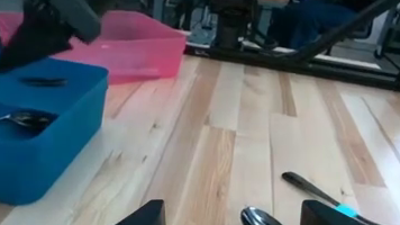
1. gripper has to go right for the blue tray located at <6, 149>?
No.
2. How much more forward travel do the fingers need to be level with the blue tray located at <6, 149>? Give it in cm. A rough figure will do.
Around 16 cm.
